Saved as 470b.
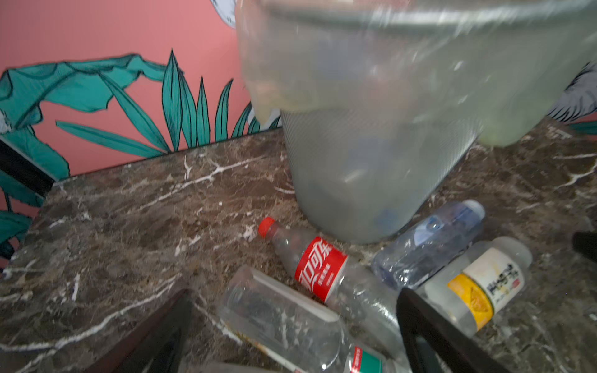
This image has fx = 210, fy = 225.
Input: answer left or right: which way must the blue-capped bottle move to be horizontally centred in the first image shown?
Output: left
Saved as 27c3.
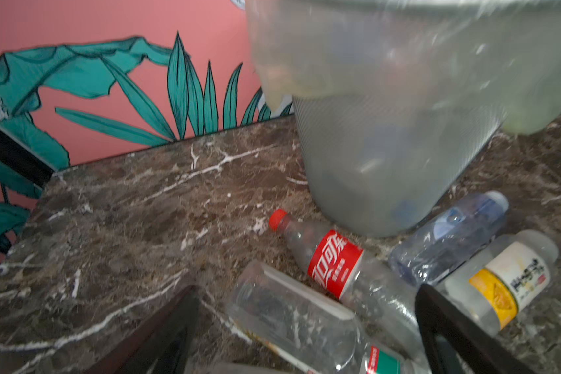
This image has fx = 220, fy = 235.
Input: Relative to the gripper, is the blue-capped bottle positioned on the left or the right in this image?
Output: right
